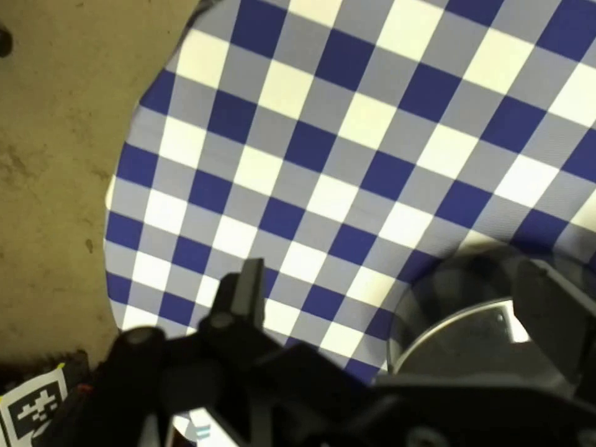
* **dist the spot at pixel (479, 48) to the lid at (469, 348):** 25.8 cm
* **nearer of the spot at pixel (479, 48) and the spot at pixel (523, 246):** The spot at pixel (479, 48)
* **nearer of the spot at pixel (76, 24) and the lid at (469, 348):** The lid at (469, 348)
